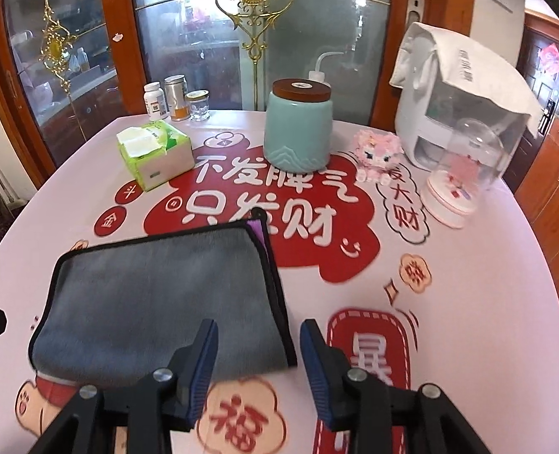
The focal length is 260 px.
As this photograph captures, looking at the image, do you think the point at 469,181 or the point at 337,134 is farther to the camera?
the point at 337,134

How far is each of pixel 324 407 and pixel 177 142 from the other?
1.301 feet

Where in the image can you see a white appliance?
(463, 109)

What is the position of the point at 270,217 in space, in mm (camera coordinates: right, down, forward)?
(-12, -12, 347)

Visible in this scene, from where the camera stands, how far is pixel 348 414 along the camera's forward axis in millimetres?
61

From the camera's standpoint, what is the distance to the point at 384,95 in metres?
0.53

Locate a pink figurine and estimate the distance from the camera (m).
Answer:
[377,155], 0.380 m

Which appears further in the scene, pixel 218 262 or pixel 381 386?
pixel 218 262

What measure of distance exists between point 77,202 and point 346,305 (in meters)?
0.48

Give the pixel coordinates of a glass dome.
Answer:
(463, 172)

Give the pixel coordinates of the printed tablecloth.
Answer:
(489, 289)

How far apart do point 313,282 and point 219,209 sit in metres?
0.17

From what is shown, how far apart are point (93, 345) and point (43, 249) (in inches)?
9.24

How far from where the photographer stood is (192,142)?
19.09 inches

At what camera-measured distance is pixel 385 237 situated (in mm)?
335

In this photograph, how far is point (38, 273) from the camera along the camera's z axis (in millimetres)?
259

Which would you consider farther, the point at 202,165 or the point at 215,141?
the point at 215,141

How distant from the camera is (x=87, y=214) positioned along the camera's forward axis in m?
0.34

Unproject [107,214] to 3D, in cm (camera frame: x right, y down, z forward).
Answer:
(-27.2, -2.8, 34.4)

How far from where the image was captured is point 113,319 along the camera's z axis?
0.22 m

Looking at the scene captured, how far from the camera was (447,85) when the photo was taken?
321 millimetres
